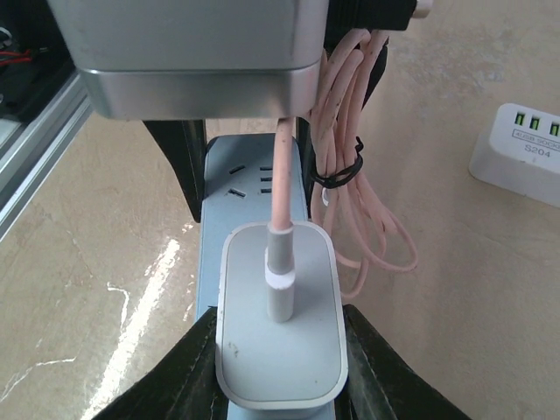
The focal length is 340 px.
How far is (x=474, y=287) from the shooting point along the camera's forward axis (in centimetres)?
21.0

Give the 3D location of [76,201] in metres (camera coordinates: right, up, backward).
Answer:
(-0.153, 0.005, -0.255)

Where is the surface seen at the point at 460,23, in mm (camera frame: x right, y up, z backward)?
(174, 179, -327)

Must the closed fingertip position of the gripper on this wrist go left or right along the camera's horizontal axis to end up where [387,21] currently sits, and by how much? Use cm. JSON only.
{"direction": "right", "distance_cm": 1.8}

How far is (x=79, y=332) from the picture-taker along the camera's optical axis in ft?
0.688

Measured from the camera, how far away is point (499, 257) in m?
0.218

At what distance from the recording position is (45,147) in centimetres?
29.0

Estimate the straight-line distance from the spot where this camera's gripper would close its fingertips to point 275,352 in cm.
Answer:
1.7

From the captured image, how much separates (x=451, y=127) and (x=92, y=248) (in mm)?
283

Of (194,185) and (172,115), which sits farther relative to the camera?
(194,185)

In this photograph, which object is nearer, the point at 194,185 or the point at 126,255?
the point at 194,185

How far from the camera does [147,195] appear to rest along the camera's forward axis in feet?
0.833

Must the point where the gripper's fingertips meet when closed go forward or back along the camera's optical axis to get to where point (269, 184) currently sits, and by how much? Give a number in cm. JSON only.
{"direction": "forward", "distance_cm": 5.4}

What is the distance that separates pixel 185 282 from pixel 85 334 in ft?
0.219

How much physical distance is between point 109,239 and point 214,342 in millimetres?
190

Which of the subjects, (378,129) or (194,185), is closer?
(194,185)

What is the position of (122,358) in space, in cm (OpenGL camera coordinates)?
(-9.3, -8.9, -20.1)

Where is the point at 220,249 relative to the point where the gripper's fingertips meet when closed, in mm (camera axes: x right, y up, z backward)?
(-23, 17, -35)

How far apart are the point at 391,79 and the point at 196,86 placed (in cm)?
28.0

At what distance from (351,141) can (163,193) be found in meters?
0.180

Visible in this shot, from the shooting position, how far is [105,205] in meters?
0.252

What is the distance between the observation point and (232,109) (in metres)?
0.061

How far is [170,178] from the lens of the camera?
0.260 m

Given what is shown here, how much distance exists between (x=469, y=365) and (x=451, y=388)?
1.7 cm

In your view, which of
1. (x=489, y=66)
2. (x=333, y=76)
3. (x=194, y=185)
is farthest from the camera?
(x=489, y=66)

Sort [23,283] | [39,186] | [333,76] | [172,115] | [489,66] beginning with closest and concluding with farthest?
1. [172,115]
2. [333,76]
3. [23,283]
4. [39,186]
5. [489,66]

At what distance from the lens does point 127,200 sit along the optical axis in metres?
0.253
